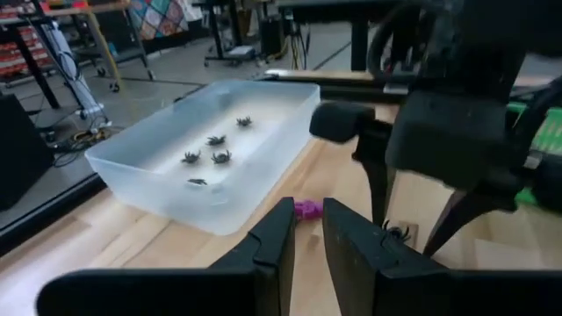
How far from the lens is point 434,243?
8.53 inches

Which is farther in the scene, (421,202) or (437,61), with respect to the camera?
(421,202)

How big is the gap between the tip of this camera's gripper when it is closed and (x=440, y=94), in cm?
10.5

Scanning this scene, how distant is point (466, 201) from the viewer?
7.48 inches

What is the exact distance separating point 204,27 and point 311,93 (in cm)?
572.7

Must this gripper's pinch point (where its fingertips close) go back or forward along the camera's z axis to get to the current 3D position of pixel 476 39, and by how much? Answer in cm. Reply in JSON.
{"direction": "forward", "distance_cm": 2.8}

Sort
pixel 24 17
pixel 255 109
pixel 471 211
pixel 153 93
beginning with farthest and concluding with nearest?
pixel 153 93 → pixel 24 17 → pixel 255 109 → pixel 471 211

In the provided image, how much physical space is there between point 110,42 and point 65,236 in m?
4.643

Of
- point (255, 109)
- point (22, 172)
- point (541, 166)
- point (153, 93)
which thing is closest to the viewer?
point (541, 166)

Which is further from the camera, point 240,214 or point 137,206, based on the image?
point 137,206

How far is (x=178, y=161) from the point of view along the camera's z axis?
1.267 ft

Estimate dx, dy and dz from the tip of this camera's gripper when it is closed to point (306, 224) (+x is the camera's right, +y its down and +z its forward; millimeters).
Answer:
(12, 42, 162)

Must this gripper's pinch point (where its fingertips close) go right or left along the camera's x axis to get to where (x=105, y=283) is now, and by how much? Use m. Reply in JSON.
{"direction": "left", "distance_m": 0.032}

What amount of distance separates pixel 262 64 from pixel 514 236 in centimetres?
402.8

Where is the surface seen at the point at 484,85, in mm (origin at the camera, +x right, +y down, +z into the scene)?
(112, -42, 157)

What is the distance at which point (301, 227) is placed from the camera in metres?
0.269

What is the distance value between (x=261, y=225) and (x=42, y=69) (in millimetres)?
4253

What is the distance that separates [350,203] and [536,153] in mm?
154

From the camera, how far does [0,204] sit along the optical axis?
174.8 cm

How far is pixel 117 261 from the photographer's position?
0.256 metres

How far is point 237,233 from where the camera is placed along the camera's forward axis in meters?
0.271

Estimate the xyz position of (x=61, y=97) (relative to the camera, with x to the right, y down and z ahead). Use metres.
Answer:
(-2.596, -0.734, 3.282)

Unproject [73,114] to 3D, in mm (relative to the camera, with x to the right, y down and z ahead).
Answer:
(-2189, -481, 2931)

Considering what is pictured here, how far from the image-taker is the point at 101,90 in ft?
12.509

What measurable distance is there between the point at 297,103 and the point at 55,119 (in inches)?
126.41

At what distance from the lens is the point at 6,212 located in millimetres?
1770

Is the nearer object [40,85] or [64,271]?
[64,271]
